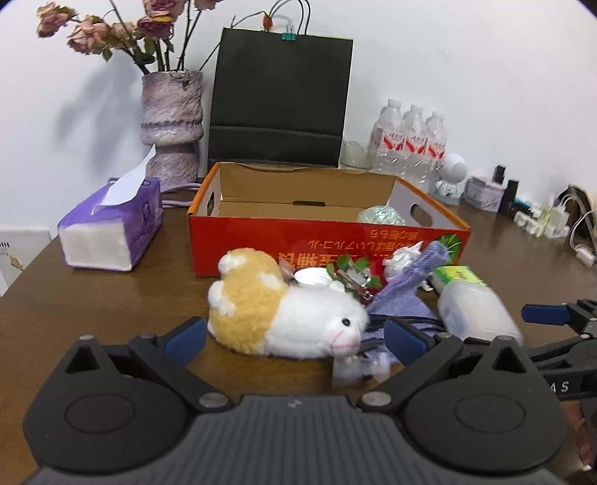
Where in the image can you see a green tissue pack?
(461, 274)

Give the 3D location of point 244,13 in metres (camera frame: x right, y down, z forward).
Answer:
(-0.116, -0.524, 0.443)

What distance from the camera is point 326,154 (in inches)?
20.52

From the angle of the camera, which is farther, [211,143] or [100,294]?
[211,143]

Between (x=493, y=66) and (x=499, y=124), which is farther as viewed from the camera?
(x=499, y=124)

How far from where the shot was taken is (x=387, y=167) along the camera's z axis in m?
0.618

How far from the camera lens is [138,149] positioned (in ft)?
1.866

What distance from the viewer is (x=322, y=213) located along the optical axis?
0.471 metres

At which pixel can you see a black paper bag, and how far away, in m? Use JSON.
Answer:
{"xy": [278, 101], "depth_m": 0.467}

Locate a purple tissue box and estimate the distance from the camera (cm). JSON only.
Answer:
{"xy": [112, 228], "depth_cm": 24.6}

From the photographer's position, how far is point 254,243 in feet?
0.911

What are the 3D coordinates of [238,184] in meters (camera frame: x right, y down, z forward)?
(-0.100, -0.113, 0.465)

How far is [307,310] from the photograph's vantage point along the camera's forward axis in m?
0.191

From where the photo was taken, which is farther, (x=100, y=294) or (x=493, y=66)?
(x=493, y=66)

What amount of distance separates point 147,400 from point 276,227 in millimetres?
228

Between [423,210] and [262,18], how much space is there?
51.8cm

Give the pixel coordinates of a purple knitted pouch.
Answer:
[407, 295]

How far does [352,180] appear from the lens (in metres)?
0.491

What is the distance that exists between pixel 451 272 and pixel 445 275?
0.051 feet

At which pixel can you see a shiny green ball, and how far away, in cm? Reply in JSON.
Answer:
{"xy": [381, 215], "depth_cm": 36.0}

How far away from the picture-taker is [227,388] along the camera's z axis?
0.585 feet

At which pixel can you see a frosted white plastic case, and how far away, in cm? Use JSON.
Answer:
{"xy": [474, 312], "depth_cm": 20.4}

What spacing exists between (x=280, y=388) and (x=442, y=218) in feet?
1.052
